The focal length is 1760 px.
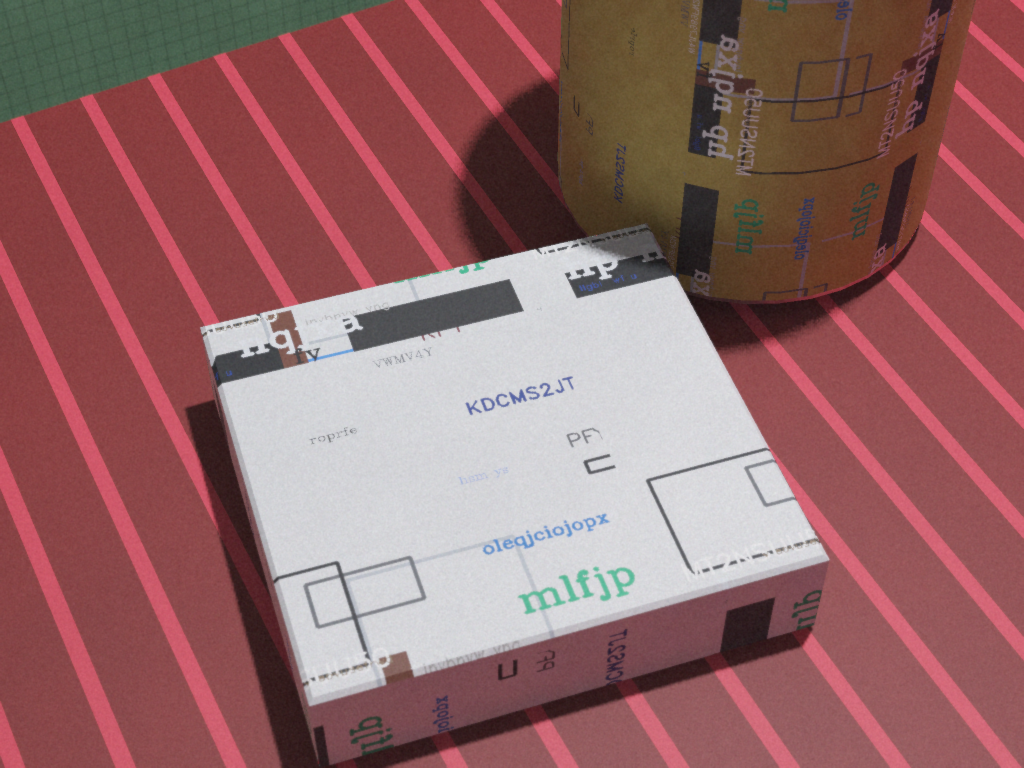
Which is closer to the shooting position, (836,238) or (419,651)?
(419,651)

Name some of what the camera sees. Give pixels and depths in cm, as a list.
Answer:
- box (503, 489): 28.2 cm

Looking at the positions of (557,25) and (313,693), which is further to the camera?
(557,25)

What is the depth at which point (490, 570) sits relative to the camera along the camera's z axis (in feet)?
0.892

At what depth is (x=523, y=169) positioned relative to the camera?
1.185 feet

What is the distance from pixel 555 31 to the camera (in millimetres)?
391

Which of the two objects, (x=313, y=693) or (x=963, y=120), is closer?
(x=313, y=693)

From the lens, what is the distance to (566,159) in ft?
1.113

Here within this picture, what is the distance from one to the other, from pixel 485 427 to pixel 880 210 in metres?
0.087

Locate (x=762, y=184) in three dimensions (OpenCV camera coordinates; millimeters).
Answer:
(44, -35, 308)

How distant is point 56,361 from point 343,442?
0.070 meters

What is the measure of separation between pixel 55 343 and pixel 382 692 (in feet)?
0.359

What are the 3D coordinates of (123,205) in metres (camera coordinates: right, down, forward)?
(-0.078, -0.036, 0.354)

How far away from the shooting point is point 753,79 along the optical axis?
0.291 m

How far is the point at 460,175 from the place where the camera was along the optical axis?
0.360 m

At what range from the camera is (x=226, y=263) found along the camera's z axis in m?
0.344

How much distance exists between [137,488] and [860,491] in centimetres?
12.6

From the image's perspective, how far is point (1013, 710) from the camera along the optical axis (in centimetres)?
27.9
